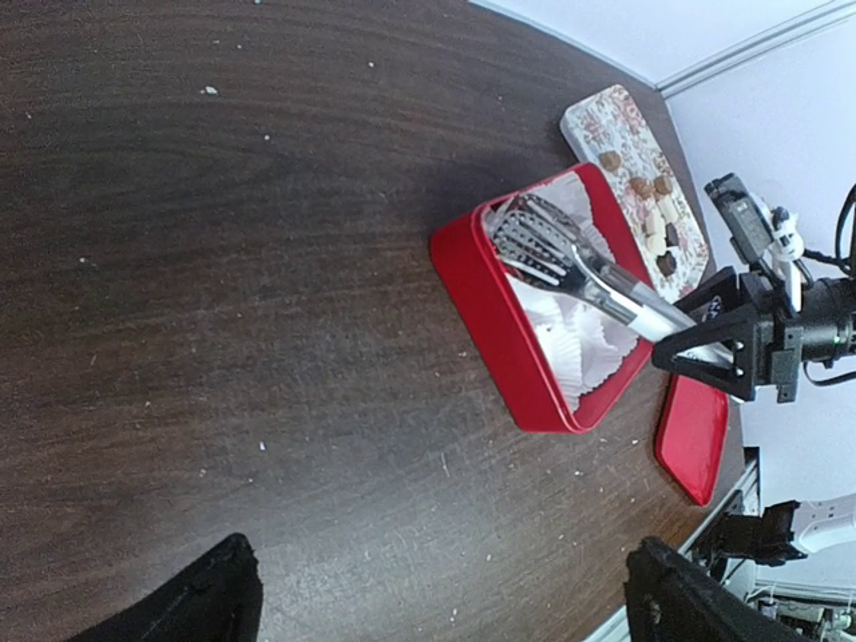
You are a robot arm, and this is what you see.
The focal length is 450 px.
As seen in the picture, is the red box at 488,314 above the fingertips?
yes
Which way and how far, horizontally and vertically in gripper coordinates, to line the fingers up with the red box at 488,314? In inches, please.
right: 1.2 inches / down: 1.2 inches
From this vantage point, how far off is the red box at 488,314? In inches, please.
12.4 inches
